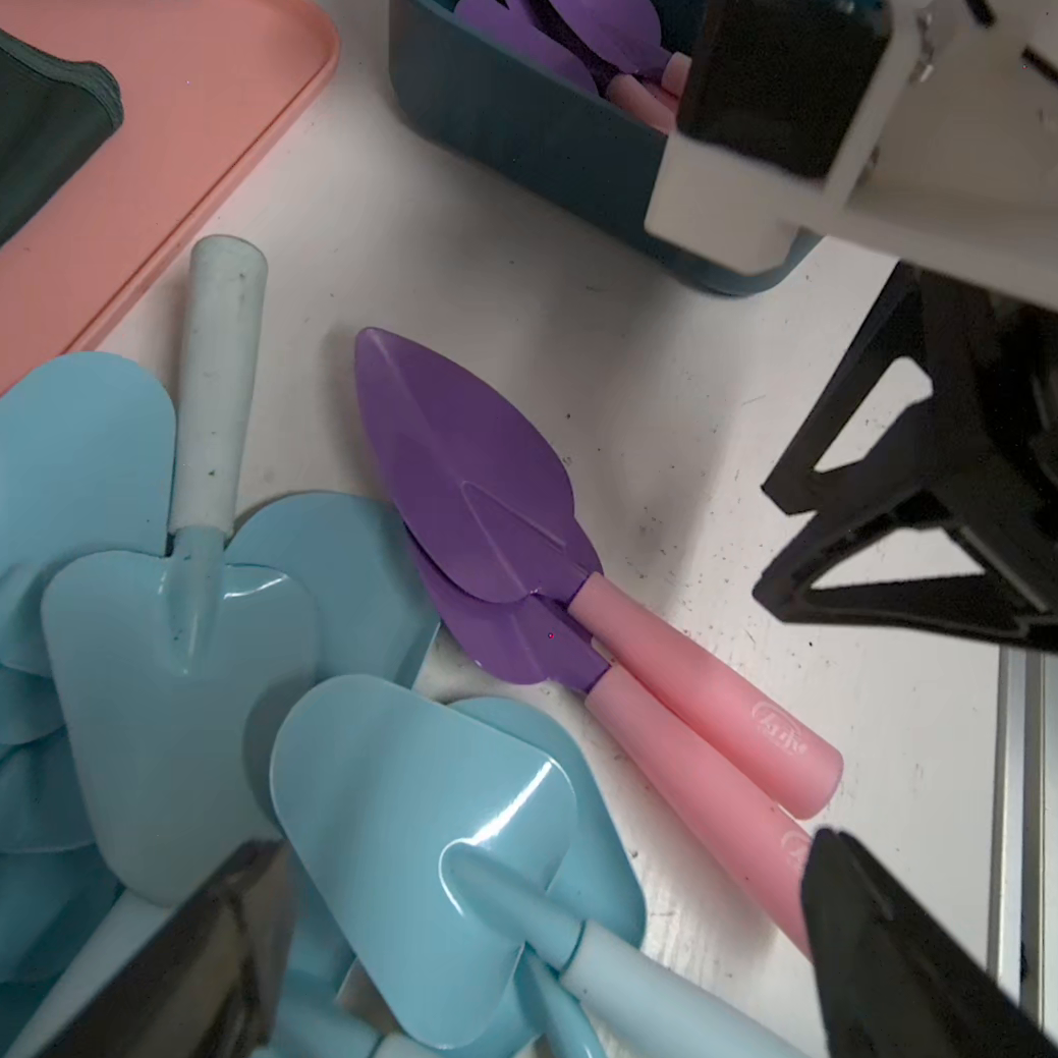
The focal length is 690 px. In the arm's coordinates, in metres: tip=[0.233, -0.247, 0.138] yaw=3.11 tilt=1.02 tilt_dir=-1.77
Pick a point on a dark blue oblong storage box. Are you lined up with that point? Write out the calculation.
Dark blue oblong storage box: at (491, 104)
Spot straight below the gripper: (442, 882)
Error right in the image ~ -0.005 m, ignoring height (the point only appears right of the landing spot because of the viewpoint)
Error up in the image ~ 0.276 m
Image right, in the arm's axes = (cos(yaw), sin(yaw)) = (cos(3.11), sin(3.11)) = (-1.000, 0.032)
Image up, in the arm's axes = (-sin(yaw), cos(yaw)) = (-0.032, -1.000)
Move = error right * image right + error up * image up = -0.005 * (-1.000, 0.032) + 0.276 * (-0.032, -1.000) = (-0.004, -0.276) m
New position = tip + move = (0.233, -0.247) + (-0.004, -0.276) = (0.229, -0.523) m
Distance to move = sqrt((-0.004)**2 + (-0.276)**2) = 0.276 m
Lined up (within 0.02 m)? 0.276 >= 0.02, so no
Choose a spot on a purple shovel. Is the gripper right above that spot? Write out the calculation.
Purple shovel: at (477, 482)
Spot straight below the gripper: (442, 882)
Error right in the image ~ 0.002 m
Error up in the image ~ 0.114 m
Image right, in the arm's axes = (cos(yaw), sin(yaw)) = (cos(3.11), sin(3.11)) = (-1.000, 0.032)
Image up, in the arm's axes = (-sin(yaw), cos(yaw)) = (-0.032, -1.000)
Move = error right * image right + error up * image up = 0.002 * (-1.000, 0.032) + 0.114 * (-0.032, -1.000) = (-0.006, -0.114) m
New position = tip + move = (0.233, -0.247) + (-0.006, -0.114) = (0.227, -0.361) m
Distance to move = sqrt((-0.006)**2 + (-0.114)**2) = 0.114 m
Lined up (within 0.02 m)? 0.114 >= 0.02, so no
